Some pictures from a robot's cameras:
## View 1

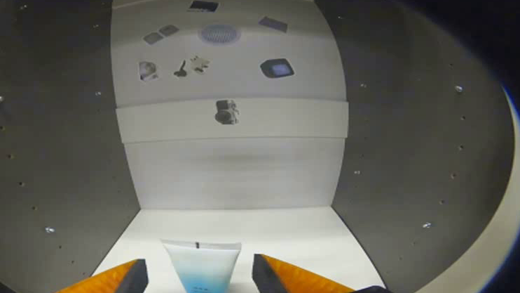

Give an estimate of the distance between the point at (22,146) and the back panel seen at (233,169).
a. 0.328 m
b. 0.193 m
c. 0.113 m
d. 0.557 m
a.
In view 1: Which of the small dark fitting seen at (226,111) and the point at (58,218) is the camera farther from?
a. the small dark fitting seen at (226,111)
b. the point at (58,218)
a.
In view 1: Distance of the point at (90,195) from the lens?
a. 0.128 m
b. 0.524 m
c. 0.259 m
c.
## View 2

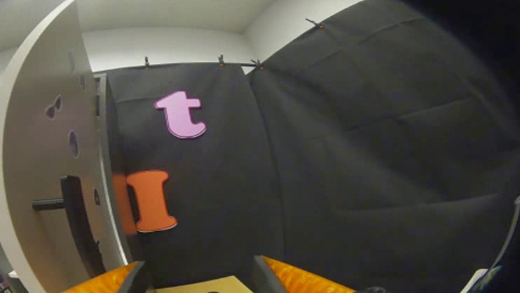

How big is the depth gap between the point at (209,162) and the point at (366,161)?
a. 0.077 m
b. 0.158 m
b.
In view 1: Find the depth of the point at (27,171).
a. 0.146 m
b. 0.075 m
a.
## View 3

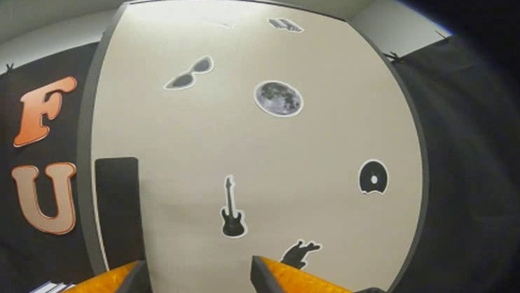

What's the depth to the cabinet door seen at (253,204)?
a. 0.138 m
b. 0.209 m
b.
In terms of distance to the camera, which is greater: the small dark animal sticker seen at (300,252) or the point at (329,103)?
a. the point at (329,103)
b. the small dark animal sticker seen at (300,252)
a.
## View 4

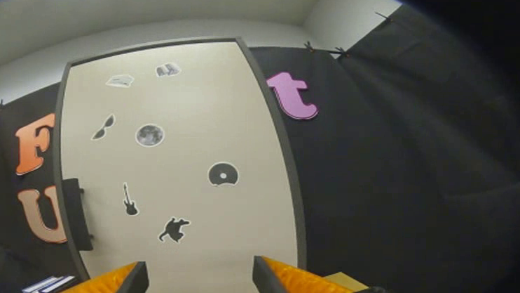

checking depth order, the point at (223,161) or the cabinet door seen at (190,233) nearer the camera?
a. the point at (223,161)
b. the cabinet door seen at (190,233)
b.
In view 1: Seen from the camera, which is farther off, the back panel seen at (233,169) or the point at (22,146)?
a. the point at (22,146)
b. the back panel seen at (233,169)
b.
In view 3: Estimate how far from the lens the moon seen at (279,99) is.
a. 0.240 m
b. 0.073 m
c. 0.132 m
a.
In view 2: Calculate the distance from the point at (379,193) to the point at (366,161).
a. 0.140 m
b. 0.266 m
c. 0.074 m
a.
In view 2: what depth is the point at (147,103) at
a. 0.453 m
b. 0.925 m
b.
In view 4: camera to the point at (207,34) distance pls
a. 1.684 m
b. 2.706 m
a.
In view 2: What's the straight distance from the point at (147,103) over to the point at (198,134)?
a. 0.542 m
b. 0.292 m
b.
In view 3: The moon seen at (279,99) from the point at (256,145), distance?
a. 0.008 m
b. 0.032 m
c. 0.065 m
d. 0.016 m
c.
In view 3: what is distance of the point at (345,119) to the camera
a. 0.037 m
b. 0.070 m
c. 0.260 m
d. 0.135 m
c.
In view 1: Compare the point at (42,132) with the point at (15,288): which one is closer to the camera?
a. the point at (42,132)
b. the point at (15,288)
b.
